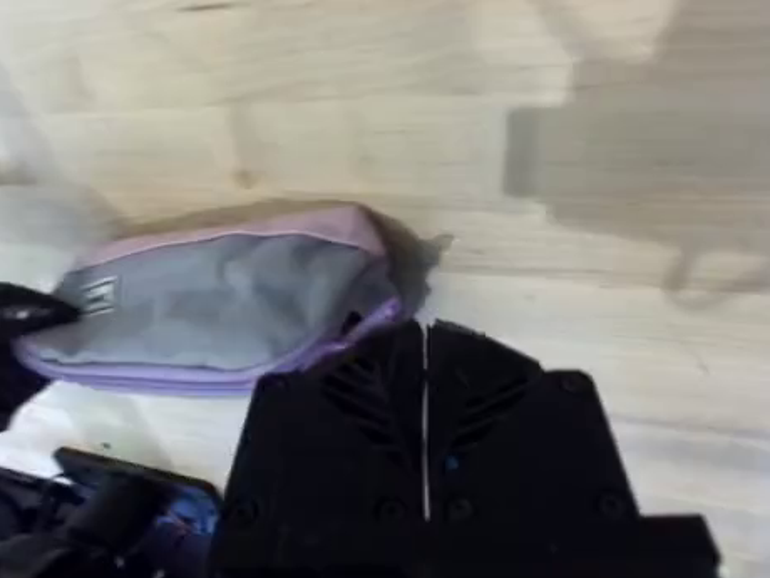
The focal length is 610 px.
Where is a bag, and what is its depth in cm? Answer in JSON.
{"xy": [211, 312], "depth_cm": 27.5}
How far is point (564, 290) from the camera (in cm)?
29.5
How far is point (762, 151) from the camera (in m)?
0.228
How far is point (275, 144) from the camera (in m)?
0.308
